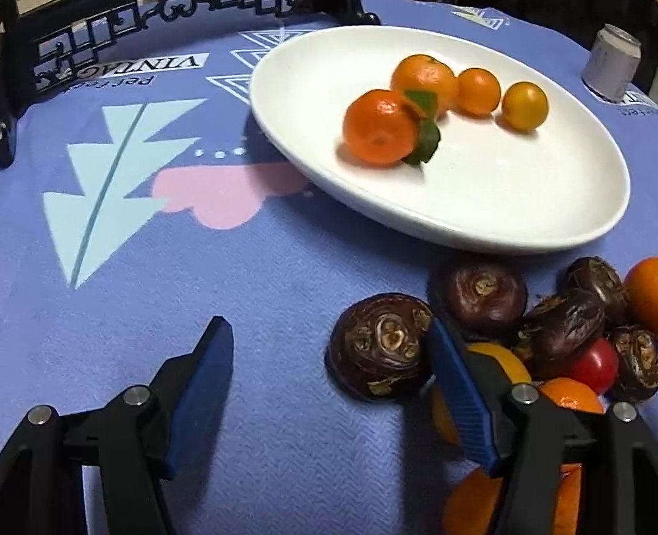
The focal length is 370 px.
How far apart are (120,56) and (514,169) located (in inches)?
14.85

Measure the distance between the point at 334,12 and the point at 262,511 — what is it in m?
0.441

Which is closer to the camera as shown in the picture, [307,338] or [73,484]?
[73,484]

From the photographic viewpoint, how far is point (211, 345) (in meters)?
0.103

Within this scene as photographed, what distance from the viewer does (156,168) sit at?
19.4cm

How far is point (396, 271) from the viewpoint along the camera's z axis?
0.540ft

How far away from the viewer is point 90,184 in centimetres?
18.3

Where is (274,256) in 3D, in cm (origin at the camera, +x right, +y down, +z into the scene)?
(-2.5, -0.5, 16.5)

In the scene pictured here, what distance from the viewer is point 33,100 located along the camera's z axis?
231 mm

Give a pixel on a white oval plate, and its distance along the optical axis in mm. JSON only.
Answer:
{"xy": [516, 209], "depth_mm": 186}

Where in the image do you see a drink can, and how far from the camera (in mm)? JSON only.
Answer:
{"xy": [608, 62], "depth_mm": 291}

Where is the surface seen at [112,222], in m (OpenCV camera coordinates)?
(-0.114, -0.021, 0.169)

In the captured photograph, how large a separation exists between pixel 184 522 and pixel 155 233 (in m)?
0.132

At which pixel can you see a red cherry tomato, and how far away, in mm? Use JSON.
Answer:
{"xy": [596, 364], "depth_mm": 116}

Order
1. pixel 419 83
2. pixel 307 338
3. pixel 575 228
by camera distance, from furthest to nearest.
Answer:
pixel 419 83
pixel 575 228
pixel 307 338

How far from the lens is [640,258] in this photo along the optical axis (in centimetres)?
17.9

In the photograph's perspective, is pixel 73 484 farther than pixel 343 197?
No

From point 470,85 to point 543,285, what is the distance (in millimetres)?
147

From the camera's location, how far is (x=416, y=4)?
17.05 inches

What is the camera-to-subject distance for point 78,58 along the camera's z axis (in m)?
0.237
